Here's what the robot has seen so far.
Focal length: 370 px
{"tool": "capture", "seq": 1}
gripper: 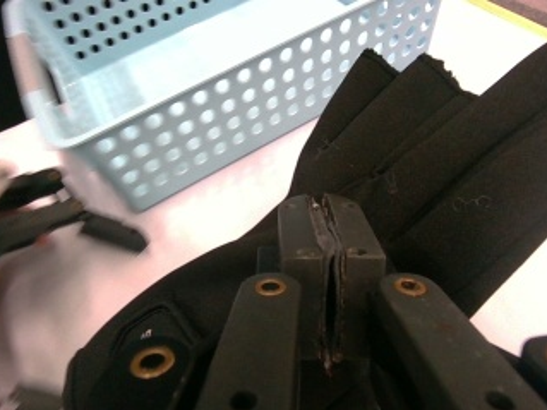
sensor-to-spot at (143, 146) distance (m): 0.227
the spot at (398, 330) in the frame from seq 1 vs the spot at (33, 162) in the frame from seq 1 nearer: spot at (398, 330) in the frame from seq 1
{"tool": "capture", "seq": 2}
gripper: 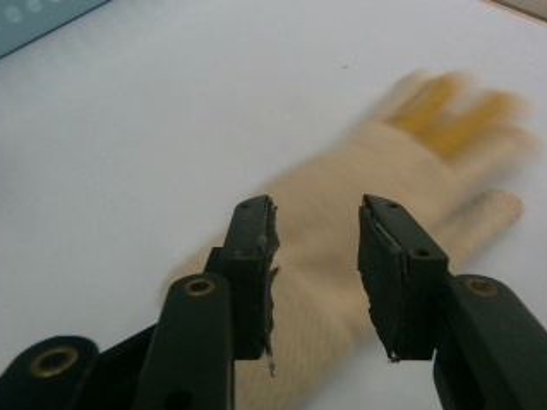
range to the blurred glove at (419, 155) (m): 0.198
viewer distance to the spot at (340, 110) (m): 0.231
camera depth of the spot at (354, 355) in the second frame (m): 0.159
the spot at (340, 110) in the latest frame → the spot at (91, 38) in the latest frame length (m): 0.185
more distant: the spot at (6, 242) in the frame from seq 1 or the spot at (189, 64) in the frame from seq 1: spot at (189, 64) in the frame from seq 1
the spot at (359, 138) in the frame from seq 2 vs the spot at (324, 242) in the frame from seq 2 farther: spot at (359, 138) in the frame from seq 2
